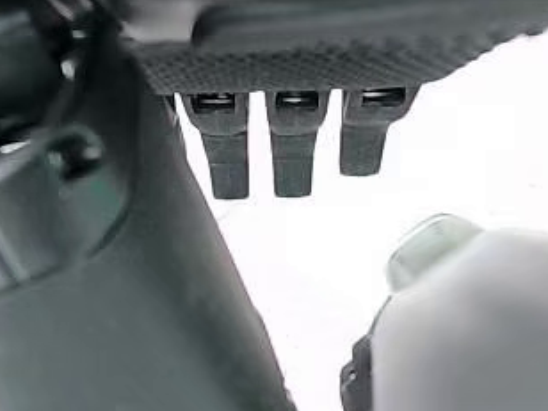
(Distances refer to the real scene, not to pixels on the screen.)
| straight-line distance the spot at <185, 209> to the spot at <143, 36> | 2.0 cm |
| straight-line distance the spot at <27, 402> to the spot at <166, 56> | 4.5 cm |
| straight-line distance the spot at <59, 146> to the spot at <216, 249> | 2.3 cm |
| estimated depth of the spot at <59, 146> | 5.1 cm |
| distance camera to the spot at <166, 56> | 6.9 cm |
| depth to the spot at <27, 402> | 5.6 cm |
